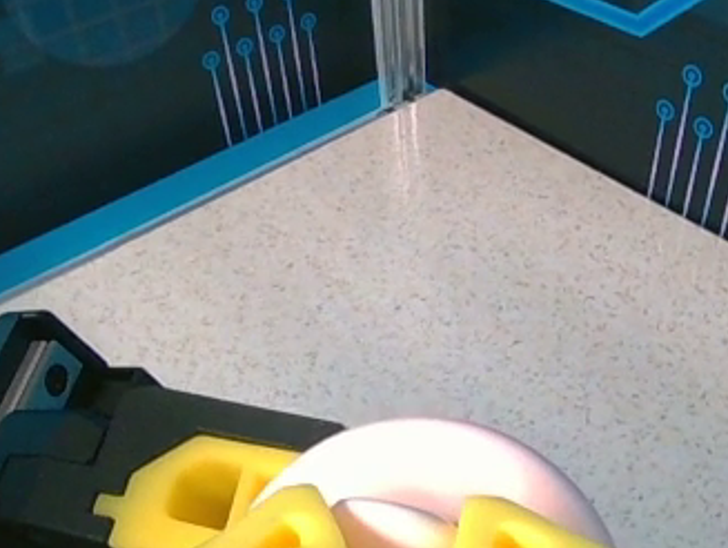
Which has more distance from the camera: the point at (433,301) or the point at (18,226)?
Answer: The point at (18,226).
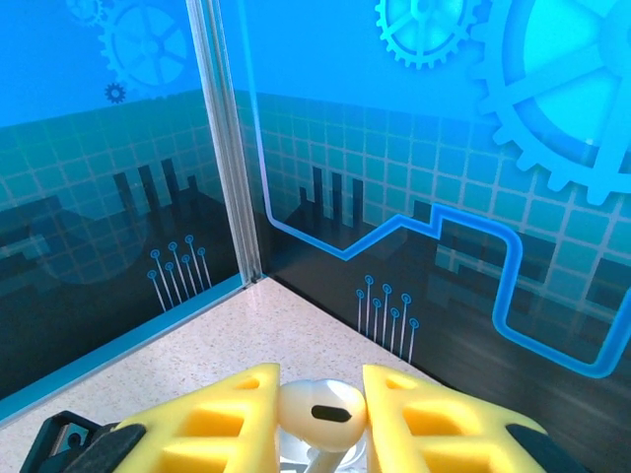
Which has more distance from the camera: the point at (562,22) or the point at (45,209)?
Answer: The point at (45,209).
